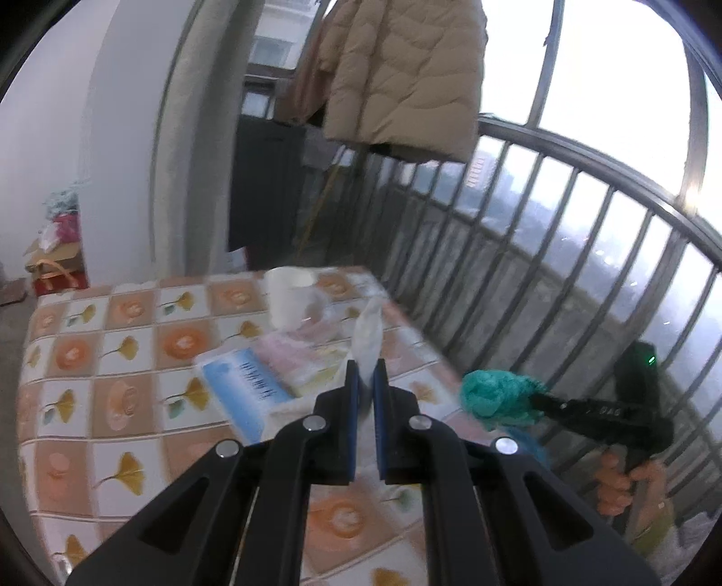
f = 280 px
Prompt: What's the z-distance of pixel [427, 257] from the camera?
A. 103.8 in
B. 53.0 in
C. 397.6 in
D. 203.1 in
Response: B. 53.0 in

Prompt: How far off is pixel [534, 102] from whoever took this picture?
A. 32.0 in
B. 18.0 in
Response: A. 32.0 in

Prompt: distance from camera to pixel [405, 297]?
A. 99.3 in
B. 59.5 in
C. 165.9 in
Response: B. 59.5 in

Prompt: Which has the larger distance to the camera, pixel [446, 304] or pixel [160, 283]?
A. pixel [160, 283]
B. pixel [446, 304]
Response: B. pixel [446, 304]

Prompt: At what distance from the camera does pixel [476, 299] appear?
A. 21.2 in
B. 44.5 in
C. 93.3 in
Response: B. 44.5 in

